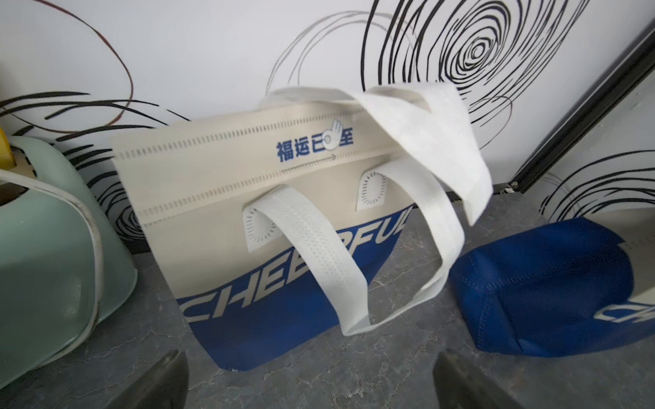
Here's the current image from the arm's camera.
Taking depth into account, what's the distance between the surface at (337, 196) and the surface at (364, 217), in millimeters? 38mm
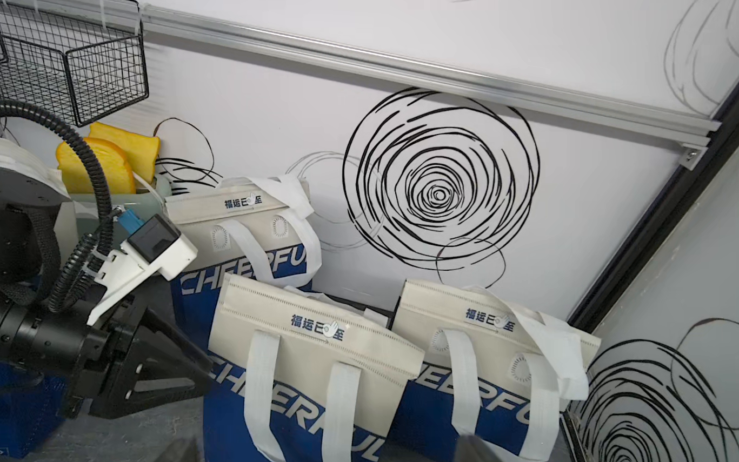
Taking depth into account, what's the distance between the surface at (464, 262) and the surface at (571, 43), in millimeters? 350mm
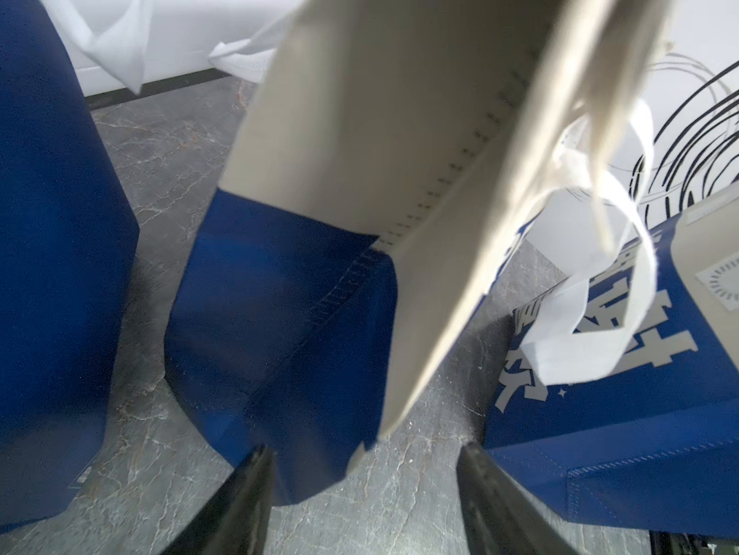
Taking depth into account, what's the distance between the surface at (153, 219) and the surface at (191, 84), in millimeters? 203mm
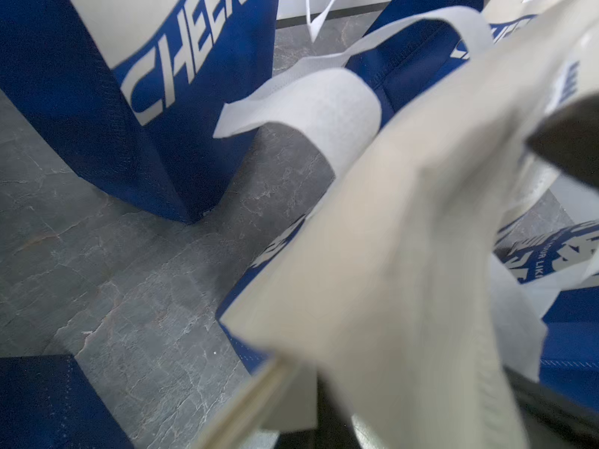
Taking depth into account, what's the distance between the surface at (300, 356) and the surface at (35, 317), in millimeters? 274mm
